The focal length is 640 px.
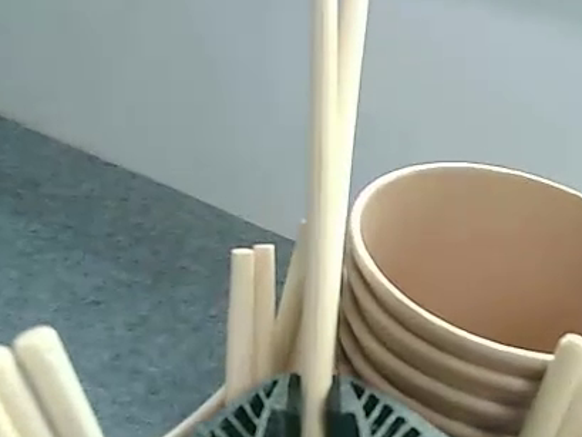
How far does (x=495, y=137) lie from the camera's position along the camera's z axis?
0.507 metres

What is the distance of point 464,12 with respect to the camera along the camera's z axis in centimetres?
47.9

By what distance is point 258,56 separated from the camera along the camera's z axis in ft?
1.953

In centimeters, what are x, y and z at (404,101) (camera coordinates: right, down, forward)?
(9.5, -9.8, 53.9)

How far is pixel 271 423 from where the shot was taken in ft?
0.365

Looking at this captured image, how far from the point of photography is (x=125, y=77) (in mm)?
696

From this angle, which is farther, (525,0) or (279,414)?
(525,0)

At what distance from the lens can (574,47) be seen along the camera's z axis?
0.445m

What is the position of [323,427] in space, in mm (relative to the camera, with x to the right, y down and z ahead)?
(6, 41, 123)

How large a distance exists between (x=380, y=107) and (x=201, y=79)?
187 millimetres

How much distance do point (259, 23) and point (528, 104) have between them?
0.799ft

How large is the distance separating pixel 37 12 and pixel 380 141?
0.402m

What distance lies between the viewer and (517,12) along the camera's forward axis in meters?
0.456

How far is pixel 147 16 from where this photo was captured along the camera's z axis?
0.646 m

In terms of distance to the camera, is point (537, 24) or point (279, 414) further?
point (537, 24)

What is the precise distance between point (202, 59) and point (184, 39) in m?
0.025

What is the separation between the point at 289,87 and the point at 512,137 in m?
0.206

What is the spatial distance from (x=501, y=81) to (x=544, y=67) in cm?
3.4

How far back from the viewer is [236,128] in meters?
0.644

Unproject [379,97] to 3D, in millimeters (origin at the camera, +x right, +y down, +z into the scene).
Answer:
(75, -103, 550)
